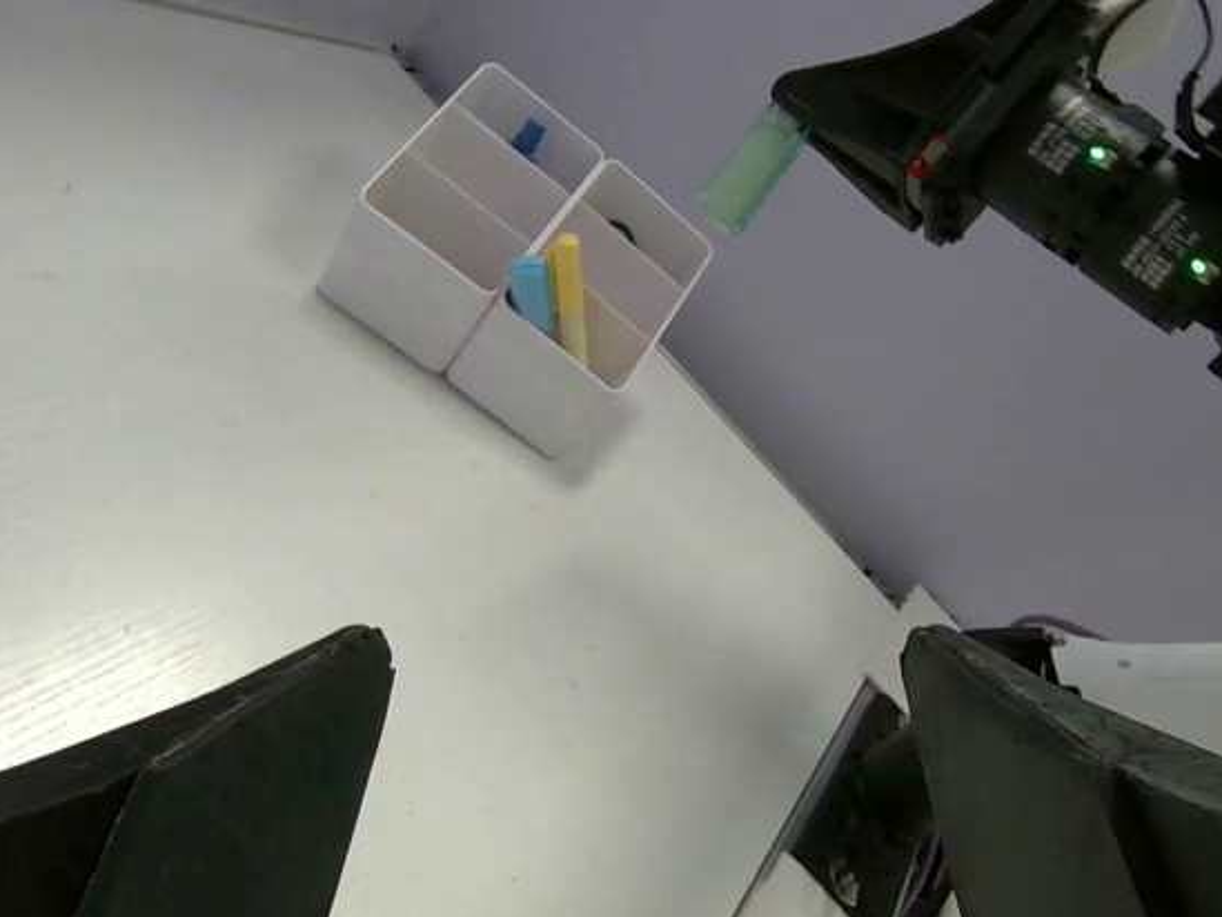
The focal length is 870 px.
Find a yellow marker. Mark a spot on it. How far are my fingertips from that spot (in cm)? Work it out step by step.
Where the fingertips would meet: pixel (644, 641), depth ≈ 14.9 cm
Yellow marker: pixel (566, 257), depth ≈ 50.8 cm
Forward = object depth − fingertip depth = 50.8 − 14.9 = 35.9 cm
Right of the fingertips ≈ -6.0 cm
Down from the fingertips ≈ -18.5 cm
Total distance = √(forward² + right² + down²) = √(35.9² + (-6.0)² + (-18.5)²) = 40.8 cm
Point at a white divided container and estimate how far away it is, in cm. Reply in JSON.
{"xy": [437, 228], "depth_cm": 53.6}
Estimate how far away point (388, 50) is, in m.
0.835
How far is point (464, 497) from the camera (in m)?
0.501
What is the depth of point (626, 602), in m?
0.538
